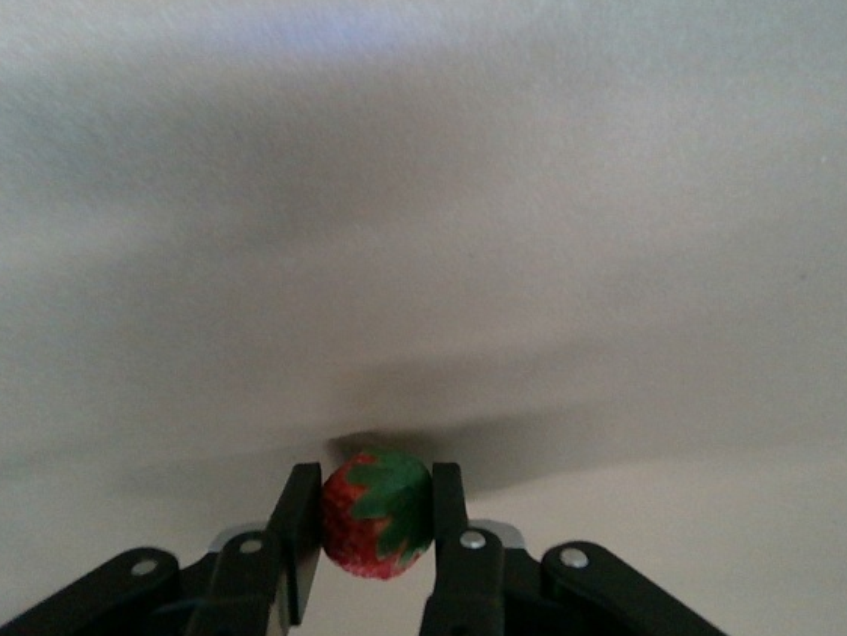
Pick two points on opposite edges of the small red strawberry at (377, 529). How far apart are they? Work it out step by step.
Real size ~ 3.0 cm
Endpoints: (377, 448), (377, 577)
Size in pixels = 577 - 448 = 129 px
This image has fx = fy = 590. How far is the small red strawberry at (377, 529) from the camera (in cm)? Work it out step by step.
Depth = focal length * real size / size in pixels = 590 * 3.0 / 129 = 13.7 cm
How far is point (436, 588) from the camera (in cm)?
9.6
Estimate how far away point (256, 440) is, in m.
0.16
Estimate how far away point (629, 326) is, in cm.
14.7
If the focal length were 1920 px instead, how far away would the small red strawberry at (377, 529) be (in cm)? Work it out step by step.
Depth = focal length * real size / size in pixels = 1920 * 3.0 / 129 = 44.7 cm
